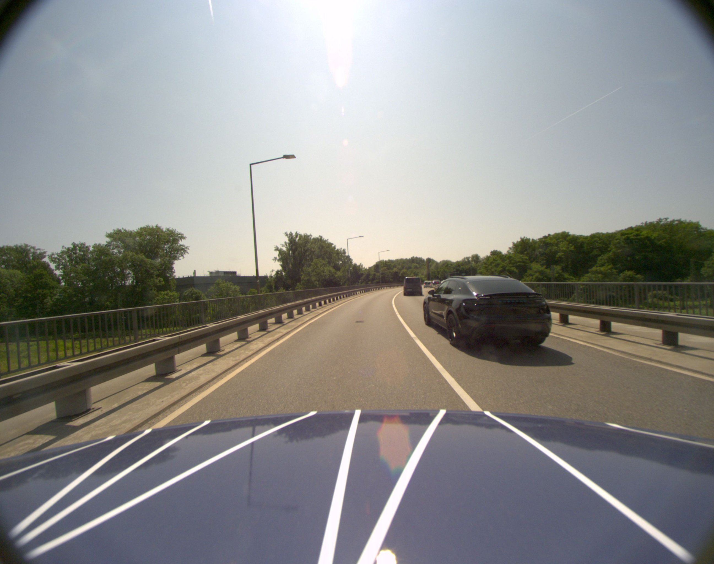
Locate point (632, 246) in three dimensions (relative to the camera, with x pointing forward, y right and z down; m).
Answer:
(71.99, 78.66, -11.00)

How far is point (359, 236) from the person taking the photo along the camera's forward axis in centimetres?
3807

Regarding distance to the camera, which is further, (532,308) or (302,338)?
(302,338)

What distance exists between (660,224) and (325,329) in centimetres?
11492

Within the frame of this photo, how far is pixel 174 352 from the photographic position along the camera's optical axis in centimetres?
402

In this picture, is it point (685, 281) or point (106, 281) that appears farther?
point (106, 281)

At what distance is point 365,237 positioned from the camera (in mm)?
40168

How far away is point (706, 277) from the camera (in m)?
67.3

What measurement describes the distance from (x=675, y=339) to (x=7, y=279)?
136m

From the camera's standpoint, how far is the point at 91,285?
243 ft

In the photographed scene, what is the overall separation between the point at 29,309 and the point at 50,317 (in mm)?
5666

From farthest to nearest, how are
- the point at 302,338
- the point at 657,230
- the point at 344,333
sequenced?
the point at 657,230
the point at 344,333
the point at 302,338

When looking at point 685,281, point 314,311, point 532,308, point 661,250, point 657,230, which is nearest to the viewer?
point 532,308

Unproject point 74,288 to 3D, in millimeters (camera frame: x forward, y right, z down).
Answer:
(77957, -88185, 1035)

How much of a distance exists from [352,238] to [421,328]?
3209cm

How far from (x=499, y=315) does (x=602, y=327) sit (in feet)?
12.7

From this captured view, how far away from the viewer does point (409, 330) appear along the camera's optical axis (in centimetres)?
847

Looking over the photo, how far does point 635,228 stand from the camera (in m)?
74.0

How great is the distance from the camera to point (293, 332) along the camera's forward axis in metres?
8.52

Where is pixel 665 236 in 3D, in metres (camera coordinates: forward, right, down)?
(73.25, 89.66, -14.08)

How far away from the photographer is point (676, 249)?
78135 mm

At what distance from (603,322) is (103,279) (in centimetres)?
10910

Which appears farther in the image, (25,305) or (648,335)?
(25,305)
